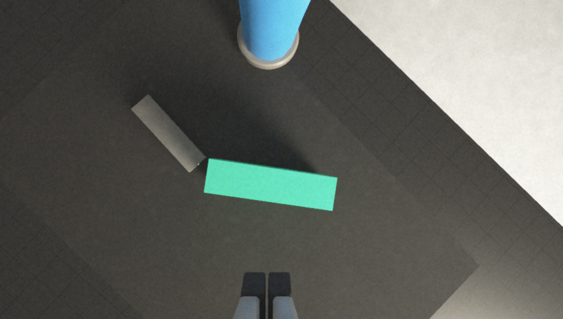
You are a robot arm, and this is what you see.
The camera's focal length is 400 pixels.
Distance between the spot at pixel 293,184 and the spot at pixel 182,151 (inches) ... 7.6
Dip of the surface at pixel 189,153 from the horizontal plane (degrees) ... 0
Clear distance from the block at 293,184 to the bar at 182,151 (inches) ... 0.7
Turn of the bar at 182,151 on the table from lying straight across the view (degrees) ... 48
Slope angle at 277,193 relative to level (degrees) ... 0
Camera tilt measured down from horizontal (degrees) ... 86
